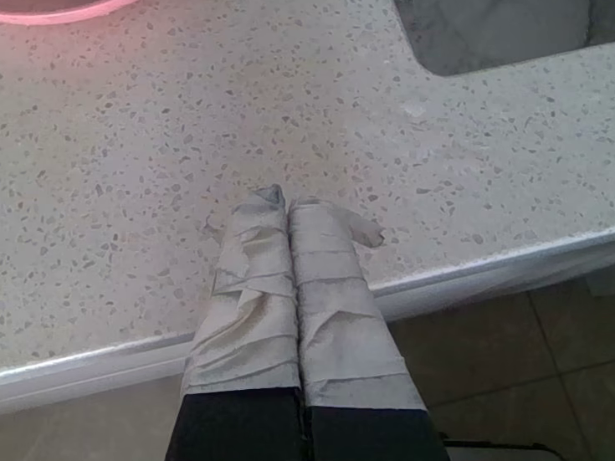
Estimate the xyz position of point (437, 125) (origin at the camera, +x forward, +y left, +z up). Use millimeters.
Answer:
(291, -66, 54)

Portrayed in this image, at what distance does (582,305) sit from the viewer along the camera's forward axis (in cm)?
128.0

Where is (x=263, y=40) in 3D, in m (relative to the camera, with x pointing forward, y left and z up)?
(0.294, 0.024, 0.103)

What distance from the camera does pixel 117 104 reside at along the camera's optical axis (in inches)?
10.90

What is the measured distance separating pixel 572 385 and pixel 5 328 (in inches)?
48.62

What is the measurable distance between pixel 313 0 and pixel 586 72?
0.148 meters

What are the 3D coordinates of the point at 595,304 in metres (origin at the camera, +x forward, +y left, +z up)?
(1.283, -0.624, -0.162)

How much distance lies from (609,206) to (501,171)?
54 millimetres

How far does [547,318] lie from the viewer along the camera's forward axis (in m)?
1.266

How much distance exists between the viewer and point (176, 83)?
28.3cm

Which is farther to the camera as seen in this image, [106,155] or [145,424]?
[145,424]

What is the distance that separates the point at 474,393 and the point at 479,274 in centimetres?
101.2

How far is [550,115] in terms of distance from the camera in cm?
29.8

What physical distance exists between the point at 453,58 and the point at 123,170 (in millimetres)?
183

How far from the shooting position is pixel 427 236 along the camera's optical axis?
0.904 feet

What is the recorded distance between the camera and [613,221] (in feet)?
0.943

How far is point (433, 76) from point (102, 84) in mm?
175

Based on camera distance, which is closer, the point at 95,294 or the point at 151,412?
the point at 95,294

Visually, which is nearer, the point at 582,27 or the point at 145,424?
the point at 582,27

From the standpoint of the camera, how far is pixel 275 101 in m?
0.286

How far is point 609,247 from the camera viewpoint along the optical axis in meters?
0.311
